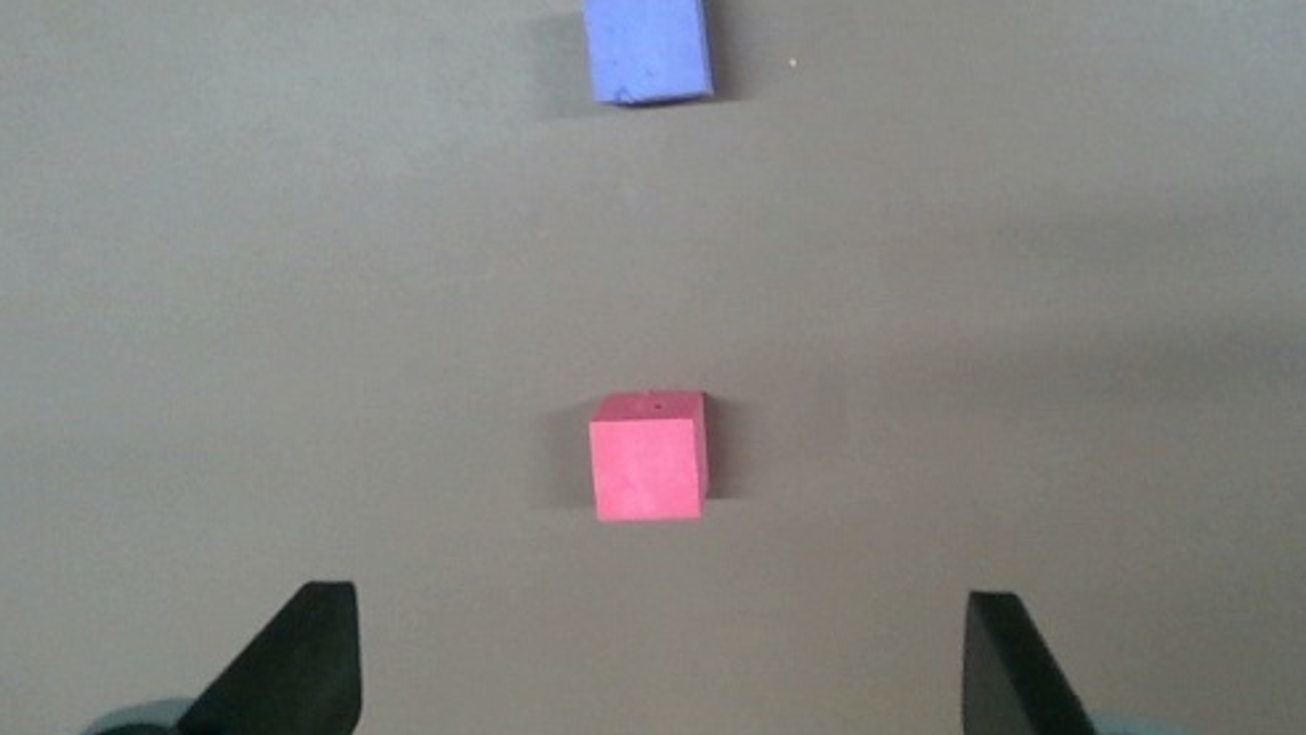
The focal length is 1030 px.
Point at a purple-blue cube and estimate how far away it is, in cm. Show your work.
Location: (646, 30)
Opposite edges: (591, 51), (704, 37)
Size in the image = sqrt((704 - 591)**2 + (51 - 37)**2) = 114 px
Actual size ~ 6.2 cm
Depth = focal length * actual size / size in the image = 1030 * 6.2 / 114 = 56.0 cm
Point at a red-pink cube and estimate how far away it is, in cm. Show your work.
Location: (646, 433)
Opposite edges: (593, 455), (704, 455)
Size in the image = 704 - 593 = 111 px
Actual size ~ 6.4 cm
Depth = focal length * actual size / size in the image = 1030 * 6.4 / 111 = 59.4 cm
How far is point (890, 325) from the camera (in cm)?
62.9
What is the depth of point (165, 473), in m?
0.668
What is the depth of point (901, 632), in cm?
65.4
